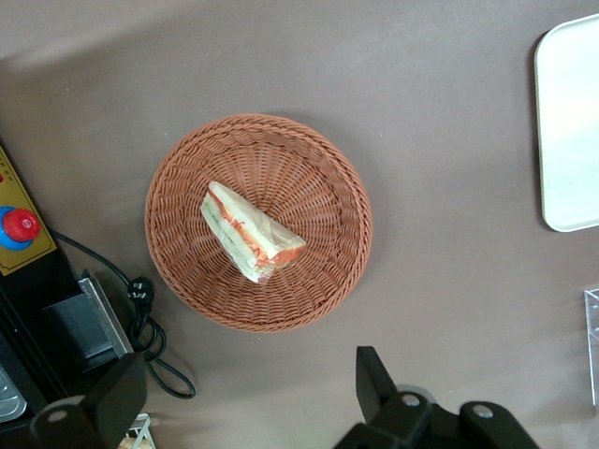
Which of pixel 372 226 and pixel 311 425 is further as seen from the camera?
pixel 311 425

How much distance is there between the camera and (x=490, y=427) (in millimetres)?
95

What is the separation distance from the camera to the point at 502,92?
0.457 metres

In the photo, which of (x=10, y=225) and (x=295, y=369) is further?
(x=295, y=369)

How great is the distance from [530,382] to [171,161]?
628 millimetres

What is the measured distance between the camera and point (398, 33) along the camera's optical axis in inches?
17.45

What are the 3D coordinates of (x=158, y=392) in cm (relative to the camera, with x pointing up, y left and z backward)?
(-26.3, 23.1, -58.1)

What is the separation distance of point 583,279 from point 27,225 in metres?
0.756

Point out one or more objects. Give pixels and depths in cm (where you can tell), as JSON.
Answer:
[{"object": "beige tray", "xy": [571, 131], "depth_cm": 46.5}, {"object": "red button", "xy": [19, 229], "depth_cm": 43.8}, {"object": "round reddish-brown wicker basket", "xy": [188, 271], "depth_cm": 49.2}, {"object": "black cable", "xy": [151, 327]}, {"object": "sandwich", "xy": [251, 233], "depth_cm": 43.2}]

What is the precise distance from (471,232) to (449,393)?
26.9 centimetres

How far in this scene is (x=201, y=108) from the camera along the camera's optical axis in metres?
0.475

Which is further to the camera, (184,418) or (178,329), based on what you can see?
(184,418)

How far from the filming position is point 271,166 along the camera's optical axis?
18.88 inches

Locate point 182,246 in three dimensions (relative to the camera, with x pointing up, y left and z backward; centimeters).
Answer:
(-2.3, 16.3, -49.1)

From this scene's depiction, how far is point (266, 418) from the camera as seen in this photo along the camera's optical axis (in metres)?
0.587

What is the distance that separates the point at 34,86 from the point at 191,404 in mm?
514

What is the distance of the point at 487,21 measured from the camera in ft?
1.432

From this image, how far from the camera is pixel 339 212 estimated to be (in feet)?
1.611
